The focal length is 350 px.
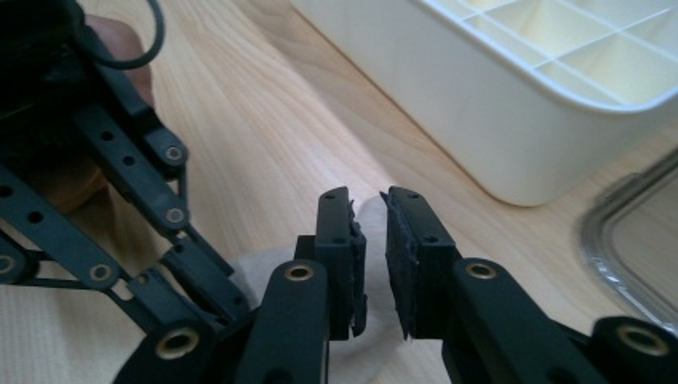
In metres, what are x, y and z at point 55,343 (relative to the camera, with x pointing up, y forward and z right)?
(-0.063, 0.144, -0.119)

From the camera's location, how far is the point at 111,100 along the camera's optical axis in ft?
0.379

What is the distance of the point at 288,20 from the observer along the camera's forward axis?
303 mm

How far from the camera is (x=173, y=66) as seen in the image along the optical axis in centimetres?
26.0

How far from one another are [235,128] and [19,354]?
148 mm

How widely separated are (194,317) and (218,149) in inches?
4.75

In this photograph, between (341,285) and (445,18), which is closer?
(341,285)

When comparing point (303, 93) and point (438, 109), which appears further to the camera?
point (303, 93)

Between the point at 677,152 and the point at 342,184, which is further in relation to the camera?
the point at 677,152

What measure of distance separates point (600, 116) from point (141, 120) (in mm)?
166

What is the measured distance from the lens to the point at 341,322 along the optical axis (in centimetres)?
7.0

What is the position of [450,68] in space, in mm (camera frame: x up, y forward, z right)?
(62, 174, 56)

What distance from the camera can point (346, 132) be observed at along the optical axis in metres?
0.223

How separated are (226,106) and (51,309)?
146 millimetres

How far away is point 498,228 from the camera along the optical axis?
0.604ft

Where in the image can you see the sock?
(371, 220)

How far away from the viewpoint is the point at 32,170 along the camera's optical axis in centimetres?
12.6

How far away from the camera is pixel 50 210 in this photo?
4.05 inches
